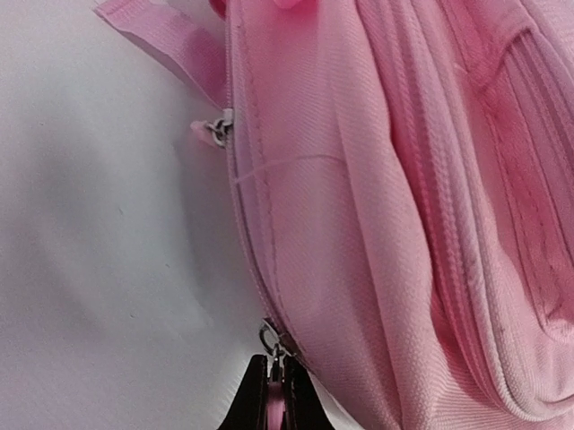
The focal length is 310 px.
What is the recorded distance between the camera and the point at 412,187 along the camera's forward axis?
8.5 cm

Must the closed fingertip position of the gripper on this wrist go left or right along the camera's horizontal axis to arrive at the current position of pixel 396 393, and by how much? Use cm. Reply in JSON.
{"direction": "right", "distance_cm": 3.5}

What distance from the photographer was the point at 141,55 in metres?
0.12

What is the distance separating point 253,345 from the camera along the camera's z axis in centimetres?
11.9

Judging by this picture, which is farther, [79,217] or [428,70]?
[79,217]

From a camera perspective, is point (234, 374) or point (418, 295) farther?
point (234, 374)

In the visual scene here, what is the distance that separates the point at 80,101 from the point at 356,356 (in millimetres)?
147

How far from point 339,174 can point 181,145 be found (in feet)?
0.24

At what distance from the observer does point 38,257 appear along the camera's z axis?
96 millimetres

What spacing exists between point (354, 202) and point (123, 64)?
0.12m

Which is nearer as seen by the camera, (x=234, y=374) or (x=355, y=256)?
(x=355, y=256)

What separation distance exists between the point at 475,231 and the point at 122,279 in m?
0.13

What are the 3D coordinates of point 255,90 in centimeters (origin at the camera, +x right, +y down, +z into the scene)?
(-0.9, -4.3, 10.4)

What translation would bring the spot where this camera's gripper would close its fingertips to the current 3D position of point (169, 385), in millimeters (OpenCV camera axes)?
(-45, 20, 10)

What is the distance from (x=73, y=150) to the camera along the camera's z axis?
10.8cm

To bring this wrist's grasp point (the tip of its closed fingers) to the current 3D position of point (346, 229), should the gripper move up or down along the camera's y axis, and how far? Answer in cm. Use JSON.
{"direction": "up", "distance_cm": 4.6}

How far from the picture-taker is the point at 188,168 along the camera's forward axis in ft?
0.41

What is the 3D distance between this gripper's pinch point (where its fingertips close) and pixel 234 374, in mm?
33

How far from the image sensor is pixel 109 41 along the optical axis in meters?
0.12

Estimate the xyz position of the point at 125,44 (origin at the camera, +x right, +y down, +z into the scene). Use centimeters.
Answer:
(-7.6, -8.1, 12.2)

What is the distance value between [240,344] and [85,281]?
6.8 cm

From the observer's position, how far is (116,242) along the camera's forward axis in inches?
4.28

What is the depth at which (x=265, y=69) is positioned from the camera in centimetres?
10.3

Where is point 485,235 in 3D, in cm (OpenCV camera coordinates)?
(6.5, 0.8, 8.2)

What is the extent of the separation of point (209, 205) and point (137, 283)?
0.04 metres
